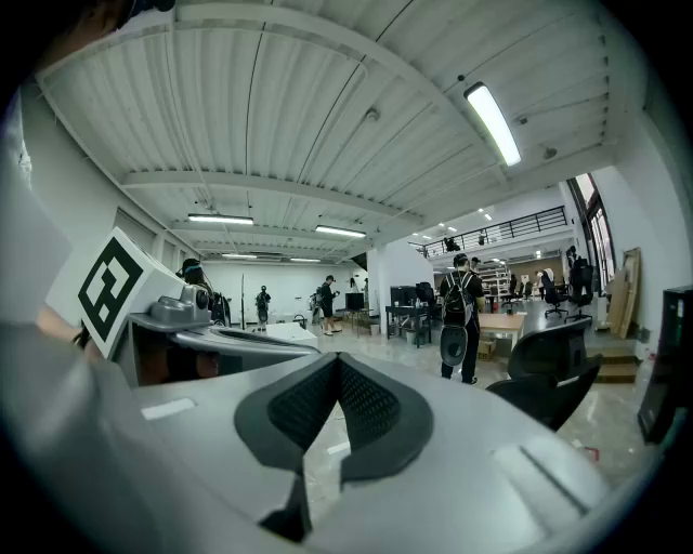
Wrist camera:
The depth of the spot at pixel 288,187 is 7.0 ft.
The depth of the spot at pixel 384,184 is 7.7 ft.
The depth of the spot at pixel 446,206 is 9.6 ft.
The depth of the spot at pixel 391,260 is 16.8 ft.
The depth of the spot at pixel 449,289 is 5.6 ft.
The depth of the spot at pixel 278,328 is 10.4 ft.
